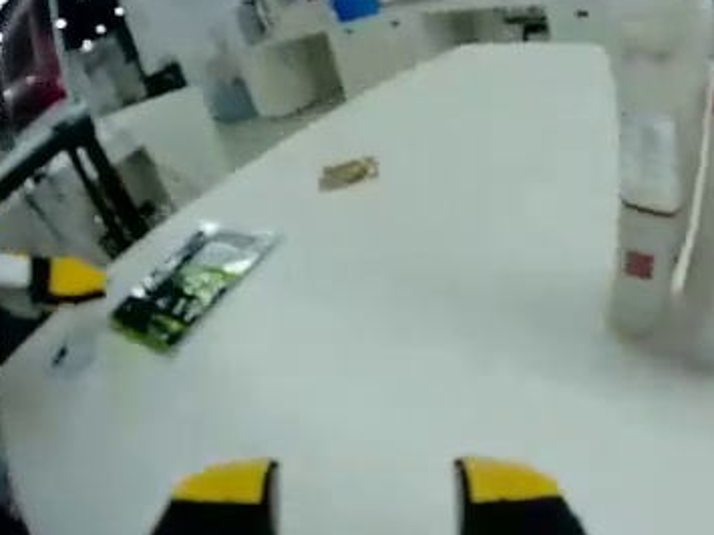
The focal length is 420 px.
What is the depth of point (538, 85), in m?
0.57
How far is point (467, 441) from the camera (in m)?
0.19
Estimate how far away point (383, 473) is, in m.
0.18
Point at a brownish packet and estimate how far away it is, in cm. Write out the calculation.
Pixel: (348, 171)
Edge pixels: (319, 181), (377, 165)
Apparent size = √((377 − 319)² + (181 − 165)²) = 60 px
Real size ≈ 6.7 cm
Distance = focal length × real size ÷ apparent size = 420 × 6.7 ÷ 60 = 46.9 cm
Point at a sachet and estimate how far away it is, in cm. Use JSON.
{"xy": [190, 282], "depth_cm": 36.1}
